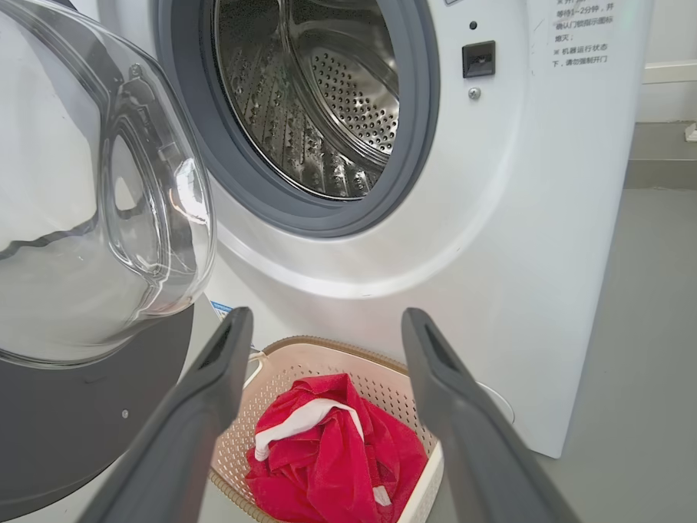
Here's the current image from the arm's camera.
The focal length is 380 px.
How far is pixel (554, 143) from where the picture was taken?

28.0 cm.

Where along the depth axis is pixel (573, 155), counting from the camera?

27.8 cm.

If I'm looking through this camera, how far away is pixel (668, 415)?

52.0 cm.

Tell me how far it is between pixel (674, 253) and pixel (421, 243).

68.9 cm.

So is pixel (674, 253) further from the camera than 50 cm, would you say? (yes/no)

Yes.

